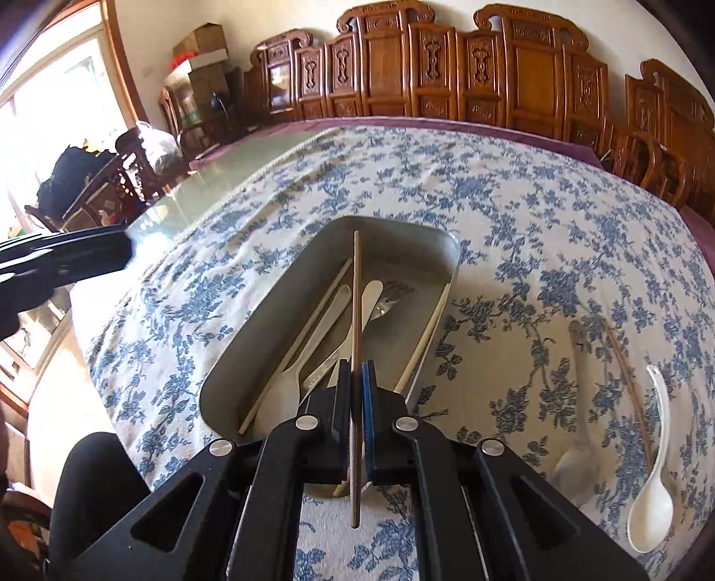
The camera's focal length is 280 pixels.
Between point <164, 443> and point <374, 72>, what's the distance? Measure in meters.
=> 1.53 meters
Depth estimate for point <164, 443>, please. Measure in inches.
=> 7 inches
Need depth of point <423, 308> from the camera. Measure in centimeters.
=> 23 centimeters
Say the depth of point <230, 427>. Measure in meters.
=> 0.16 meters
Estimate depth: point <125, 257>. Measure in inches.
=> 4 inches
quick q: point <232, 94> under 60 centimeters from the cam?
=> No
